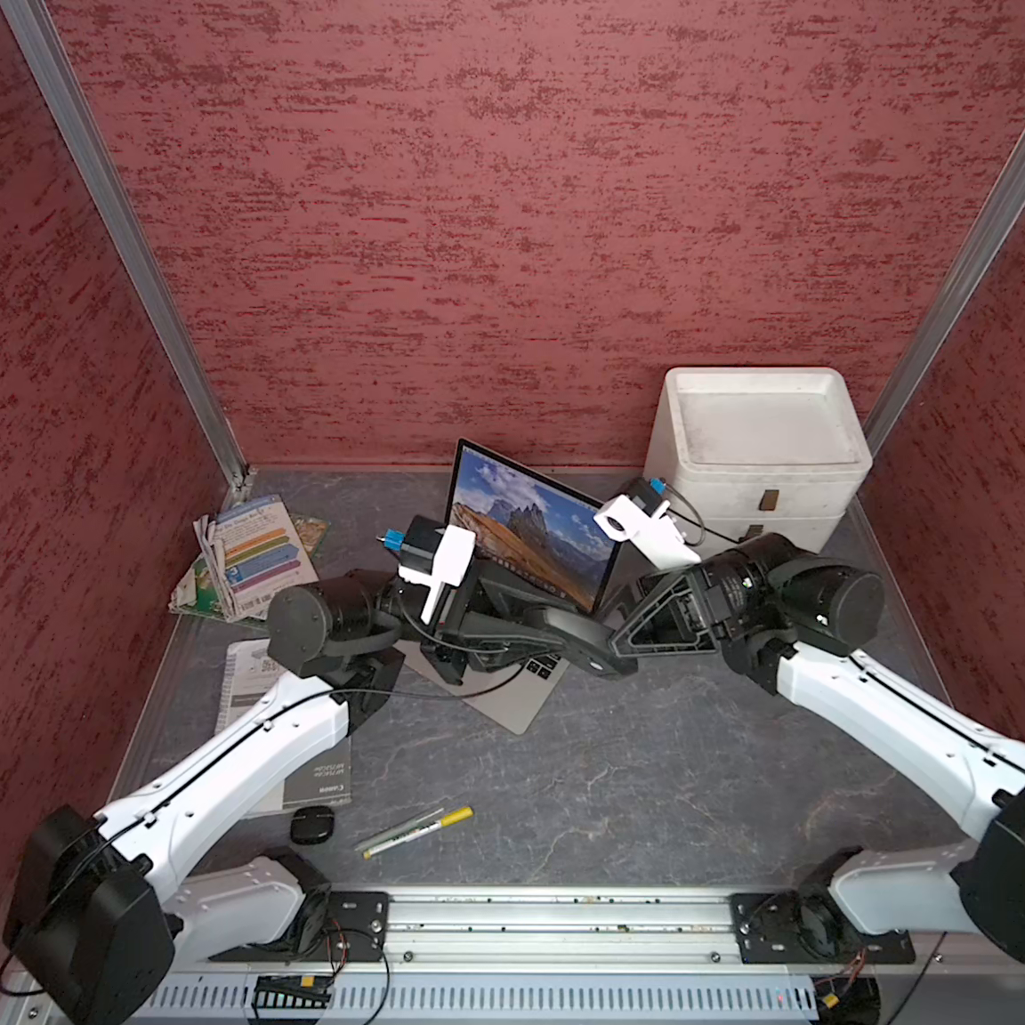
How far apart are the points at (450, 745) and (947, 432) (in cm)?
89.8
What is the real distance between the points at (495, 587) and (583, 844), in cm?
47.8
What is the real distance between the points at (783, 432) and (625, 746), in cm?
51.2
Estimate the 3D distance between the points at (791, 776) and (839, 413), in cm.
53.2
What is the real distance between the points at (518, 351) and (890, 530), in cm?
74.7
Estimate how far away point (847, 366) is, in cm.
109.3
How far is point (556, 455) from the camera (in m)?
1.251
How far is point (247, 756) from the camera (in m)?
0.477
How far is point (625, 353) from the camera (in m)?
1.067
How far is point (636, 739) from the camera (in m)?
0.902
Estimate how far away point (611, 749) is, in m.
0.893
